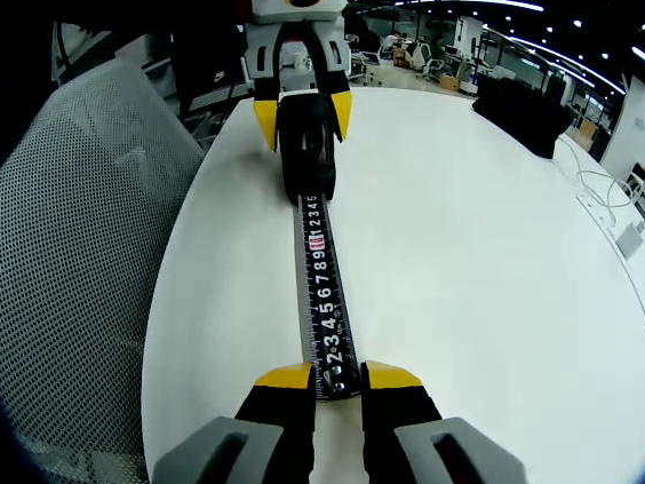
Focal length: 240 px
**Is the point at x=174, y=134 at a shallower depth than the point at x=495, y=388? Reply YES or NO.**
NO

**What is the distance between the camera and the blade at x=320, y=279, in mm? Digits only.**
149

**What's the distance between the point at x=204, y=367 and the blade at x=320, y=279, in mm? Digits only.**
94

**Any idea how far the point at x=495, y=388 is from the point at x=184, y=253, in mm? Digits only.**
253

